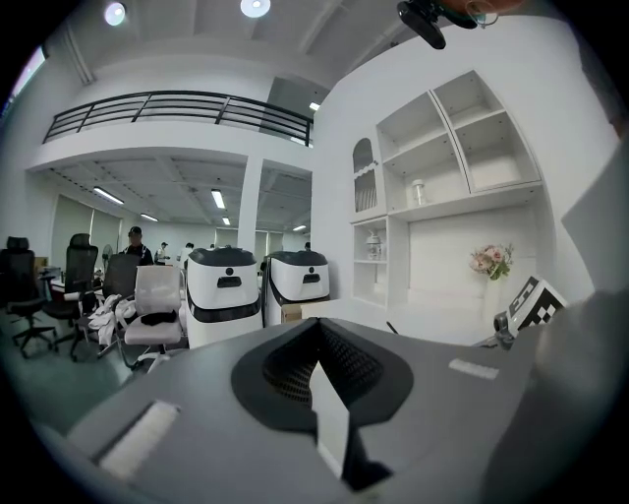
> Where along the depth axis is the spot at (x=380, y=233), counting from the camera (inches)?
37.4 in
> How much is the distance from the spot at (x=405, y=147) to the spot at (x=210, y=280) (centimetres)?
158.4 cm
